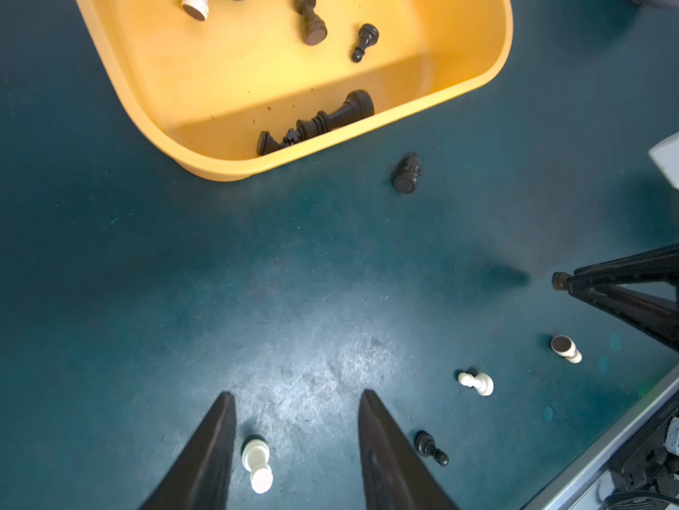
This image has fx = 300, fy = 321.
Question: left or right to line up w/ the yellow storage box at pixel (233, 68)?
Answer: left

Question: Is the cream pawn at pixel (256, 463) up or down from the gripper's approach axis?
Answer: down

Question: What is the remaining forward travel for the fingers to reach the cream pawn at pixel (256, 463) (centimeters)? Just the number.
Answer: 4.3

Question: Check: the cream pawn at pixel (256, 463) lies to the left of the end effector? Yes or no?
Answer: Yes

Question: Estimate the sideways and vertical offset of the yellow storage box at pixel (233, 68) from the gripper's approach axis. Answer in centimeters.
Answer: left by 4.2, up by 9.7

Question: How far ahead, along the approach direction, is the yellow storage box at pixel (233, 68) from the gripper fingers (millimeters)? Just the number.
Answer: 165

